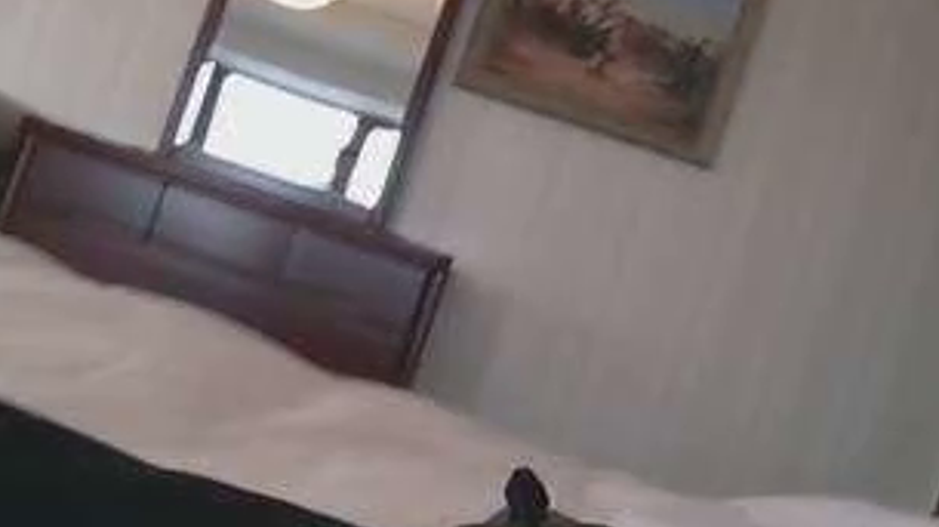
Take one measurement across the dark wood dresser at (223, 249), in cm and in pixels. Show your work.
Physical span ≈ 114.5 cm
Edges: (17, 169), (430, 329)
Apparent span = √((430 - 17)² + (329 - 169)²) = 443 px
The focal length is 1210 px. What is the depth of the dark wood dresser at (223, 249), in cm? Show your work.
Distance from the camera = focal length · physical span / apparent span = 1210 · 114.5 / 443 = 312.7 cm
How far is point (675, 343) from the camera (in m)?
3.559
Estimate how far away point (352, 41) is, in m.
3.578
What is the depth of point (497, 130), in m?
3.589
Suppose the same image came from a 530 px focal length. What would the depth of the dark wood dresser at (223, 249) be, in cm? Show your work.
Distance from the camera = focal length · physical span / apparent span = 530 · 114.5 / 443 = 137.0 cm
